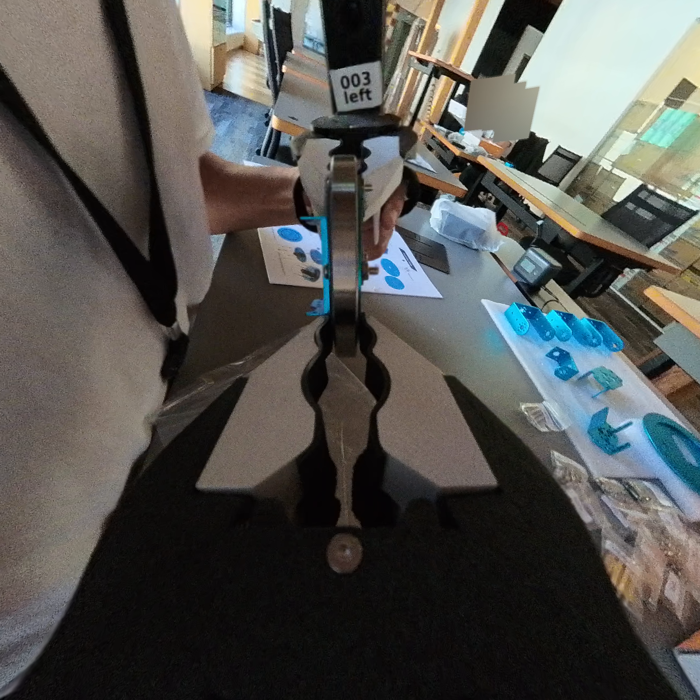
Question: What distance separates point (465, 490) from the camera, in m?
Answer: 0.063

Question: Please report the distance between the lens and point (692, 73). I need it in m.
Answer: 3.318

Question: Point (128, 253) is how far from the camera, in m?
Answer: 0.160

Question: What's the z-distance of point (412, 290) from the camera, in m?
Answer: 0.477

